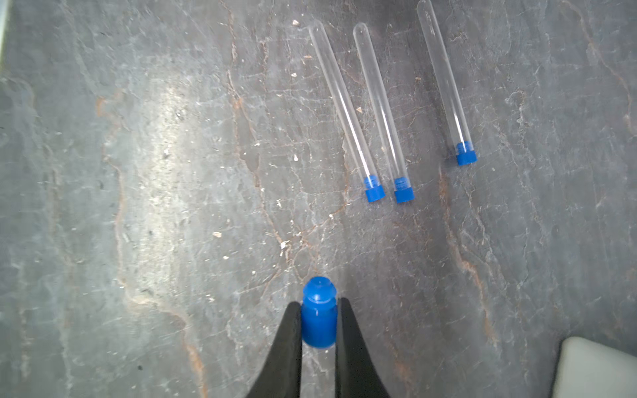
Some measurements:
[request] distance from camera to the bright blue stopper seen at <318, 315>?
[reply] About 8.8 cm.
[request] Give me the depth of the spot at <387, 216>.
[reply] About 21.3 cm.
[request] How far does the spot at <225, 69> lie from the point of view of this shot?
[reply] About 19.3 cm.
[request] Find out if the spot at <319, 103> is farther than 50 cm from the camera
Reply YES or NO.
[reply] NO.
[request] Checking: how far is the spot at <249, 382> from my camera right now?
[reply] About 18.3 cm.
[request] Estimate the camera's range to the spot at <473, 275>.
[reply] About 22.8 cm.
